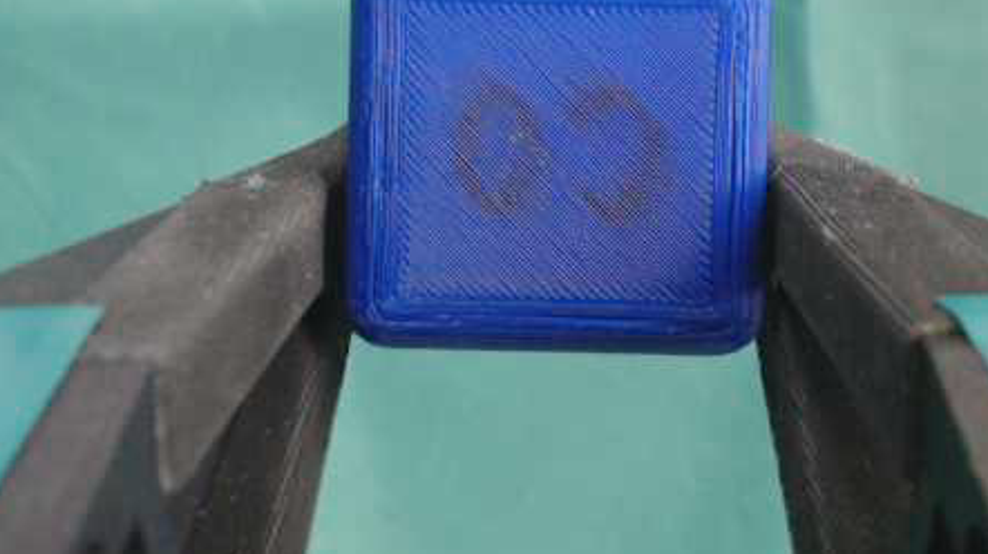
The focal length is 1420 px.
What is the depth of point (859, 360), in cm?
11.6
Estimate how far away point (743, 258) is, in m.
0.14
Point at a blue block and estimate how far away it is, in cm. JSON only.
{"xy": [559, 110], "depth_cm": 14.3}
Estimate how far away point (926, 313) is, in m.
0.10
